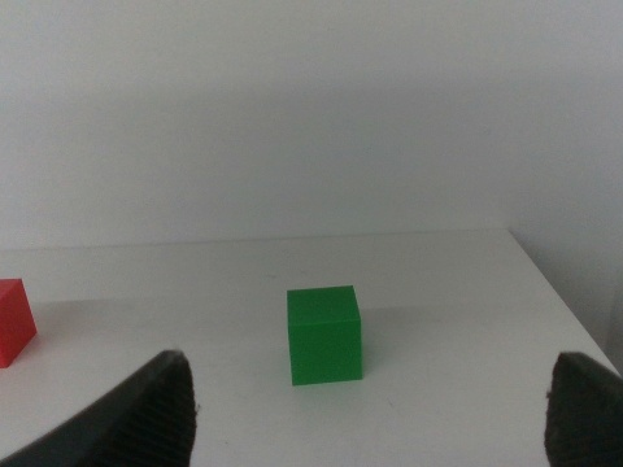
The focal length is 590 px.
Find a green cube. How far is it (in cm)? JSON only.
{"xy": [323, 313], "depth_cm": 40.3}
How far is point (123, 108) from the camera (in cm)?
59.8
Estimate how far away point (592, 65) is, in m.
0.596
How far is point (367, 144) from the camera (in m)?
0.621
